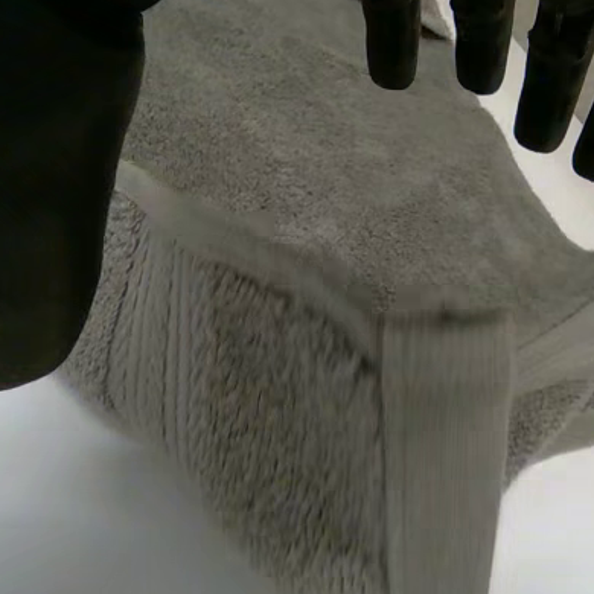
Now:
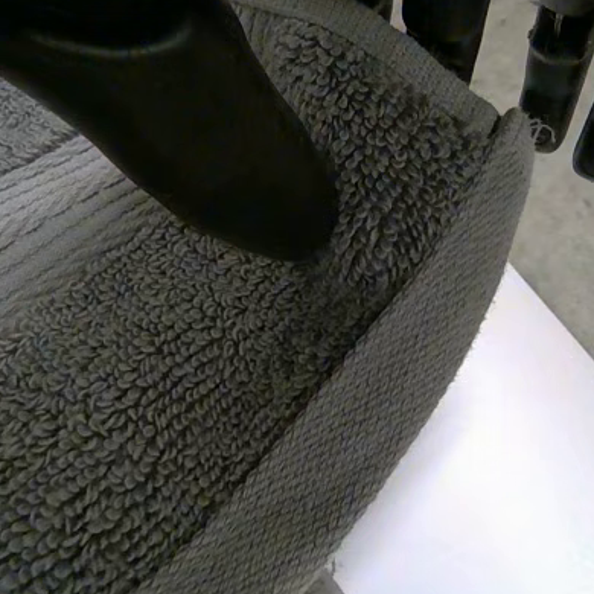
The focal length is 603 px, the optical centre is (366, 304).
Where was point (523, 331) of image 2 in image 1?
out of view
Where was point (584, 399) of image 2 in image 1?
out of view
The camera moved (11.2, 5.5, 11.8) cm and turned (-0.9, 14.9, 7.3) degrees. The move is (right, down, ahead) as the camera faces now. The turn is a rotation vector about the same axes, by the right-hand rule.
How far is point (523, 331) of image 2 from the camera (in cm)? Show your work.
Same point in image 1: out of view, so can't triangulate
Estimated depth ≈ 48.1 cm
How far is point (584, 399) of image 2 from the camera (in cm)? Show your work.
Same point in image 1: out of view, so can't triangulate
Estimated depth ≈ 47.0 cm
